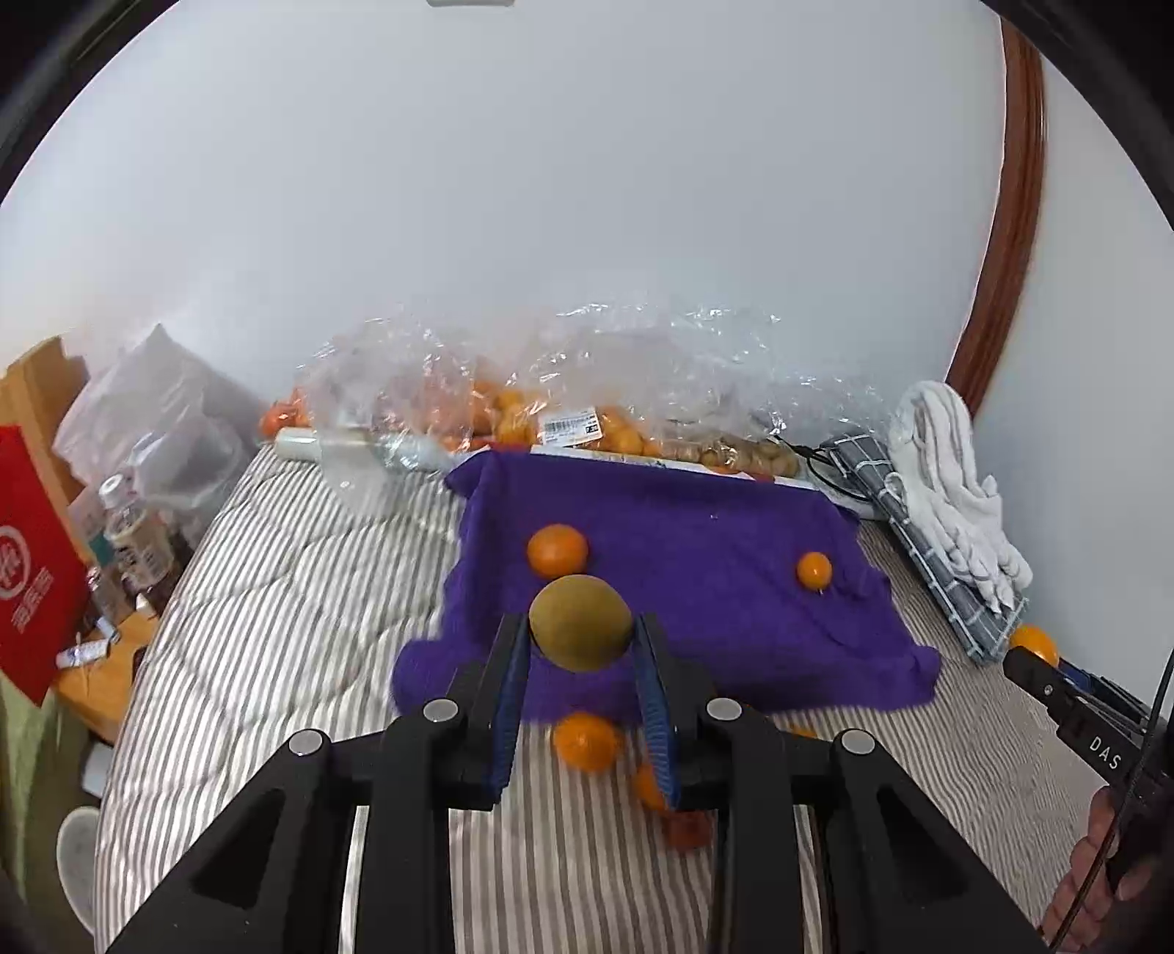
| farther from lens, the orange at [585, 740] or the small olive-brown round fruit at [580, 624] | The orange |
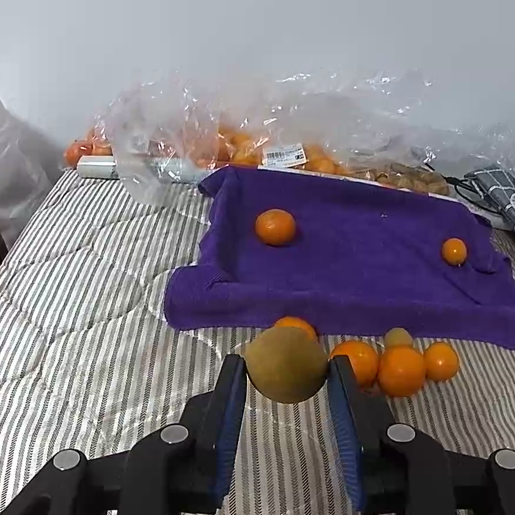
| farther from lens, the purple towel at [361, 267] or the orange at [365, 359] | The purple towel |
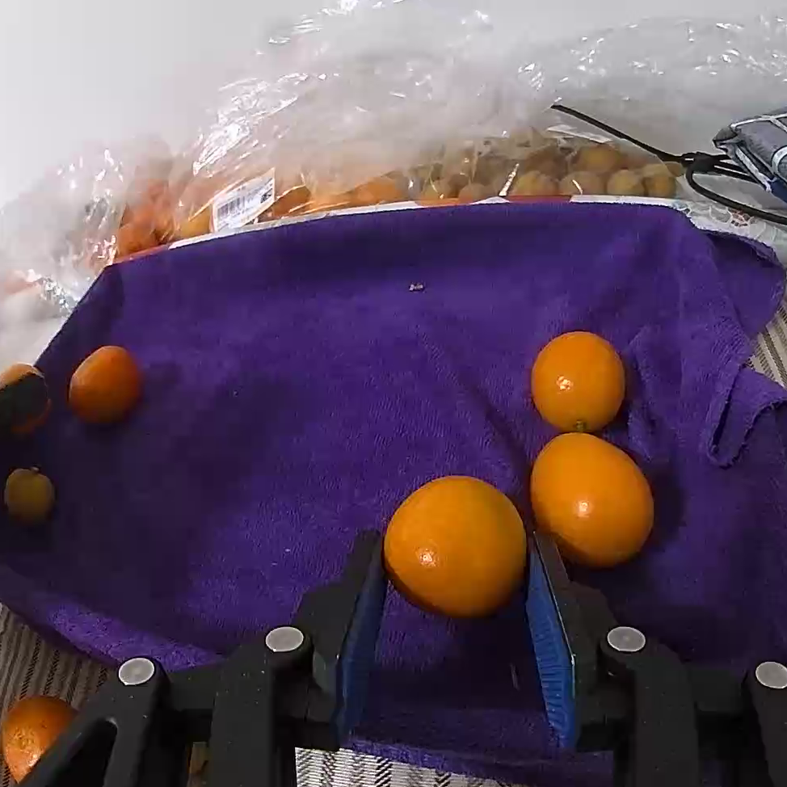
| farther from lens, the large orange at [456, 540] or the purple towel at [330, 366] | The purple towel |
